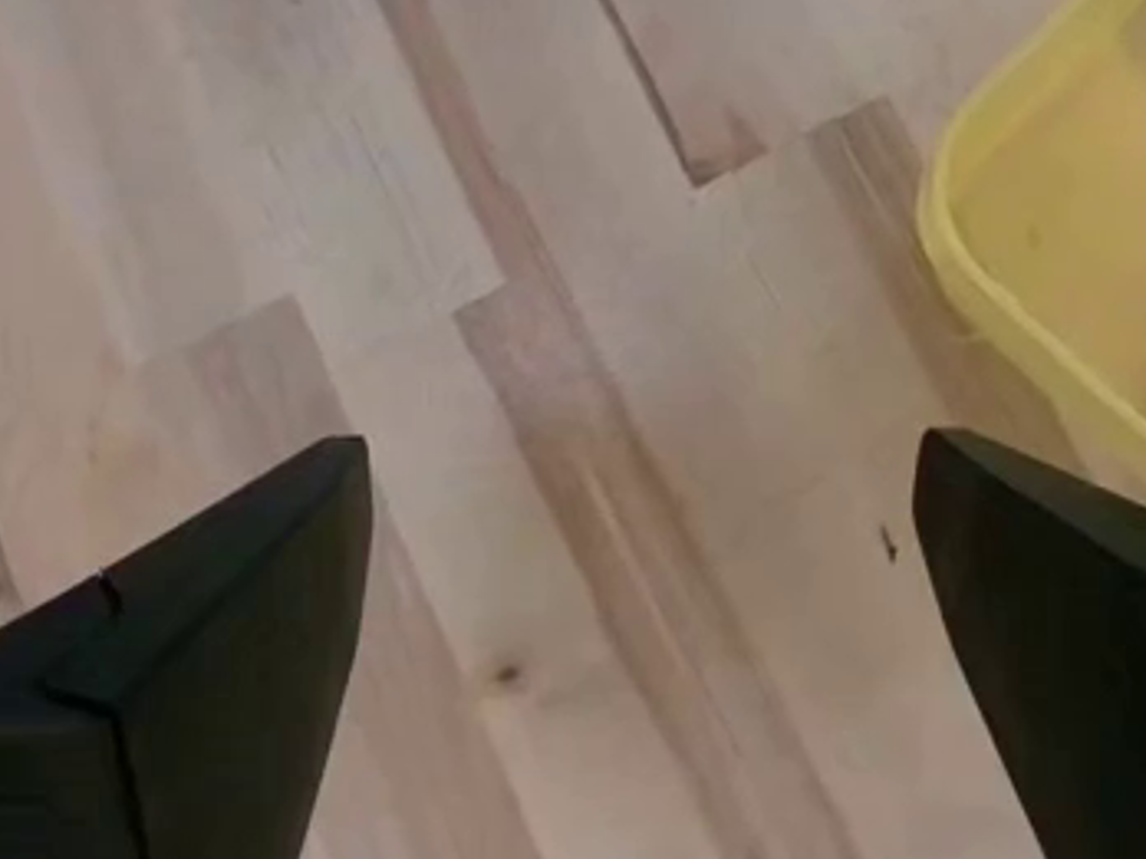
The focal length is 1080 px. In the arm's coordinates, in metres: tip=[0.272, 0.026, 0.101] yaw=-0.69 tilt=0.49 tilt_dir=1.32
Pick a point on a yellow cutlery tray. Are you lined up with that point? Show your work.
Yellow cutlery tray: at (1068, 218)
Where the gripper would land: (743, 447)
Error right in the picture ≈ 0.064 m
Error up in the picture ≈ 0.045 m
Picture right, in the arm's axes = (cos(yaw), sin(yaw)) = (cos(-0.69), sin(-0.69)) = (0.771, -0.637)
Picture up, in the arm's axes = (-sin(yaw), cos(yaw)) = (0.637, 0.771)
Move = error right * picture right + error up * picture up = 0.064 * (0.771, -0.637) + 0.045 * (0.637, 0.771) = (0.078, -0.006) m
Goal = tip + move = (0.272, 0.026) + (0.078, -0.006) = (0.350, 0.020) m
Length of the move = sqrt(0.078^2 + (-0.006)^2) = 0.078 m
Lined up (within 0.02 m)? 0.078 >= 0.02, so no
